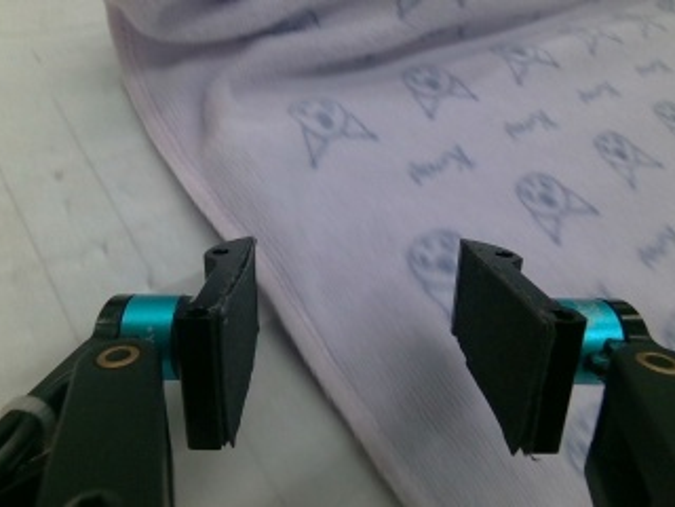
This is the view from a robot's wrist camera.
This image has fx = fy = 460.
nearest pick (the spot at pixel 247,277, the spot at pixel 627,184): spot at pixel 247,277
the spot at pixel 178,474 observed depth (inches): 3
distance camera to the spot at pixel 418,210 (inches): 5
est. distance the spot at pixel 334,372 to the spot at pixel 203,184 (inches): 2
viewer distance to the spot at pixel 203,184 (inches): 5
